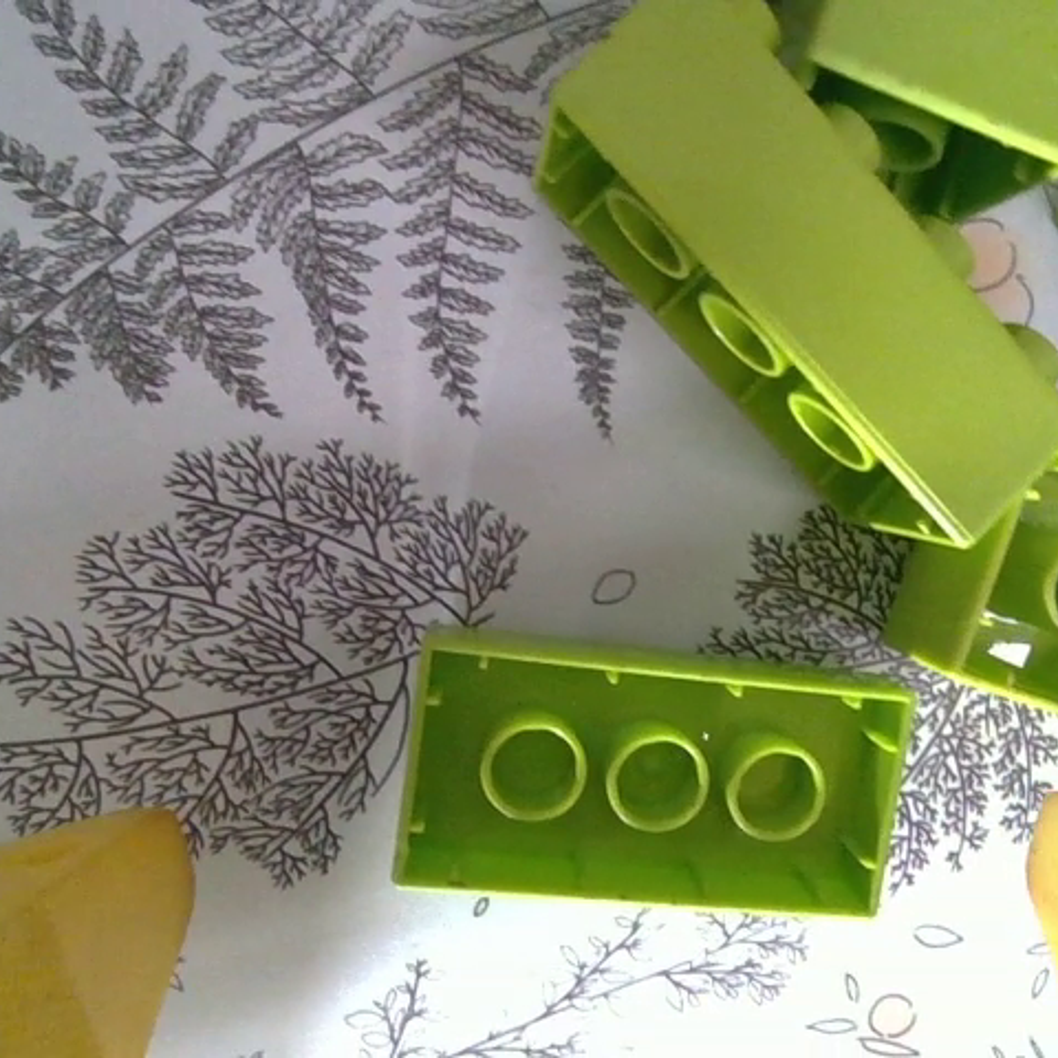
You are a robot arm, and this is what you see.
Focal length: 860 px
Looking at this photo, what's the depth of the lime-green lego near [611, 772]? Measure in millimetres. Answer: The depth is 111 millimetres.
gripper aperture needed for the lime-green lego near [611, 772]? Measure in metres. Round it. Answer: 0.03 metres, roughly.
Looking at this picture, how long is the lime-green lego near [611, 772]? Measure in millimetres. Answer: Looks like 65 millimetres.
